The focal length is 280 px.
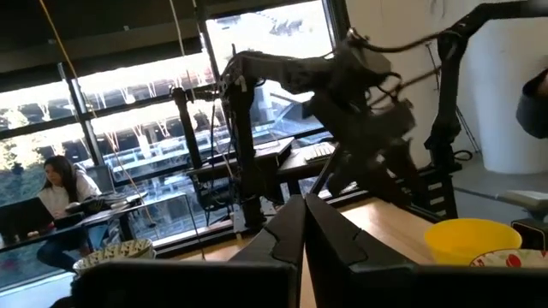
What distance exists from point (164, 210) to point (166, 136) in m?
0.835

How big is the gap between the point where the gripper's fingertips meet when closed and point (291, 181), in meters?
1.177

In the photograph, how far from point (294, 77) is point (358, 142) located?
14.1cm

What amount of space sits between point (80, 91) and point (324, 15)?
9.582 ft

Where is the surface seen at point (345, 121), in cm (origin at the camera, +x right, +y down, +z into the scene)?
(10.0, -5.2, 40.2)

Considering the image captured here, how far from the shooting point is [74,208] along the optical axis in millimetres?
2085

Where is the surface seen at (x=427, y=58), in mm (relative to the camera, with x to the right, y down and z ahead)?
(1810, -1177, 3287)

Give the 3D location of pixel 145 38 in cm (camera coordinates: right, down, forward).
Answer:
(-141.4, -127.8, 295.2)

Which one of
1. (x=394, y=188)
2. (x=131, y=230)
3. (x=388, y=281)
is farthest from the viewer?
(x=131, y=230)

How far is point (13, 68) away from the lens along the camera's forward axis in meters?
2.737

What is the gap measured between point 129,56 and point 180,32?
0.613 metres

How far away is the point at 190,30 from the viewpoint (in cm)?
309.2

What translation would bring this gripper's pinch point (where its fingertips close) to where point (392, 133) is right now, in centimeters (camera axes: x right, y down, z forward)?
(15.4, -5.2, 28.2)

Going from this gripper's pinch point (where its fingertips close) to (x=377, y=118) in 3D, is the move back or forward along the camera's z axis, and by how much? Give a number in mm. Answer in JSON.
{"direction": "forward", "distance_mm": 272}

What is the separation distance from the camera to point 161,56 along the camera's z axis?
3070mm

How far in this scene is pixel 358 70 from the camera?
14.40 inches

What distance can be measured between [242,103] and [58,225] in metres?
2.049

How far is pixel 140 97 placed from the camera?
10.070 ft

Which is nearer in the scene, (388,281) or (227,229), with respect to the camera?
(388,281)

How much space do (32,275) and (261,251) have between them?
383.9 centimetres

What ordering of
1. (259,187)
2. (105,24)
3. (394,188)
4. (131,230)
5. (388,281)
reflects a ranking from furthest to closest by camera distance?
(105,24), (131,230), (259,187), (394,188), (388,281)

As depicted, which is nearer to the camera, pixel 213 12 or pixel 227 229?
pixel 227 229

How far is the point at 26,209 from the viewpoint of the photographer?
6.509ft

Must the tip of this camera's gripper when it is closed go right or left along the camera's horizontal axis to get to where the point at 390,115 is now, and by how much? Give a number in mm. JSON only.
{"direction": "right", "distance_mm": 145}

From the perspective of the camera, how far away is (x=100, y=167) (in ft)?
9.790

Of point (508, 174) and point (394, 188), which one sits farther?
point (508, 174)

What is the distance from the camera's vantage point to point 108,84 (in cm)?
299.3
